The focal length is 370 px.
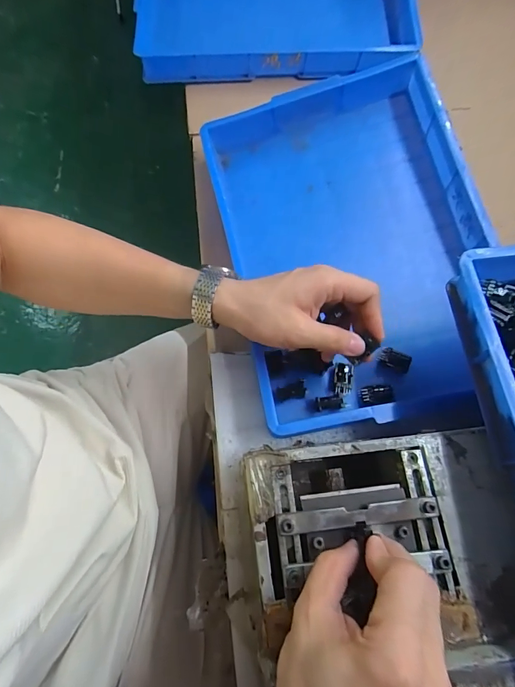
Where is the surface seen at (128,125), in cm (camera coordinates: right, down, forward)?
(-60.0, -100.8, 168.5)

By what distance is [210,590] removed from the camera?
33.9 cm

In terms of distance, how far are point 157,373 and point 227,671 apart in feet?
1.002

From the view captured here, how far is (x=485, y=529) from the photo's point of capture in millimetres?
278

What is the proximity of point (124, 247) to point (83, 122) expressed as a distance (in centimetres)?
169.1

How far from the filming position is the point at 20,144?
1560 mm

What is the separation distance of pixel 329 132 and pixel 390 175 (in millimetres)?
100

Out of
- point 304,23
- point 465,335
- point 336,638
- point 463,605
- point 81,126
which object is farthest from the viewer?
point 81,126

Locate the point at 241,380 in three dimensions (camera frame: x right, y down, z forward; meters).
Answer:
(-0.018, 0.041, 0.399)

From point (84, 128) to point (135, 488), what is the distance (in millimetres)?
1815

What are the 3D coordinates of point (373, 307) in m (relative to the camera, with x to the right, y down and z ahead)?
(0.098, -0.030, 0.313)

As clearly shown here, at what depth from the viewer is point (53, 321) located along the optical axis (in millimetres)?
1247

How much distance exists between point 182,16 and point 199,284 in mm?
740

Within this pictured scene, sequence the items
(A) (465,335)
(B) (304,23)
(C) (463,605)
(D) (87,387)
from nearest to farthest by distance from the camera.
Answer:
(C) (463,605)
(A) (465,335)
(D) (87,387)
(B) (304,23)

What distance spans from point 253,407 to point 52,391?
22.1cm

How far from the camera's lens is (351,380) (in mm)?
389

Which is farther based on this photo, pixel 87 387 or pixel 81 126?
pixel 81 126

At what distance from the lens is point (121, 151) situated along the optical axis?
1680mm

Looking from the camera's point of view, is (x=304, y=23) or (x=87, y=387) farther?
(x=304, y=23)

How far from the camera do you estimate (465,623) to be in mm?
255

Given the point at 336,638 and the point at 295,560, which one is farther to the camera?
the point at 295,560

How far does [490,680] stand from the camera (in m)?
0.233

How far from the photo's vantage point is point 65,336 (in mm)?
1247
